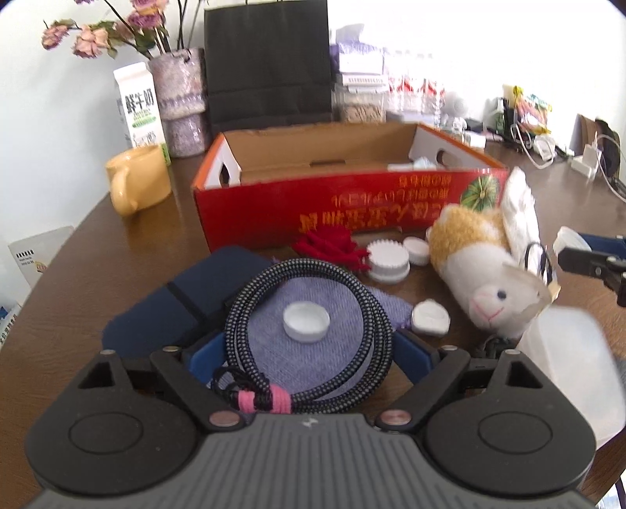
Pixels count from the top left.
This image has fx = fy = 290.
**Question:** Turning the picture a quarter turn counterclockwise, is the small white cap at x=305, y=320 then below or above the yellow mug at x=137, y=174?
(A) above (B) below
**Answer:** (A) above

**Question:** If a lamp at the camera lit two equally pale objects, which would get less light, the yellow mug at x=137, y=174 or the small white cap at x=305, y=320?
(A) the yellow mug (B) the small white cap
**Answer:** (A) the yellow mug

**Question:** Trimming the picture from its left side, which would disappear sooner: the yellow mug at x=137, y=174 or the small white cap at x=305, y=320?
(A) the small white cap (B) the yellow mug
**Answer:** (B) the yellow mug

**Question:** If the camera can't move and both are equally far away, which of the yellow mug at x=137, y=174 or the small white cap at x=305, y=320 would need a more wide-angle setting to fill the picture?
(A) the small white cap (B) the yellow mug
**Answer:** (B) the yellow mug

**Question:** If a loop walks image rows from top to bottom, which of the small white cap at x=305, y=320 or the yellow mug at x=137, y=174 does it hit first?
(A) the yellow mug (B) the small white cap
**Answer:** (A) the yellow mug

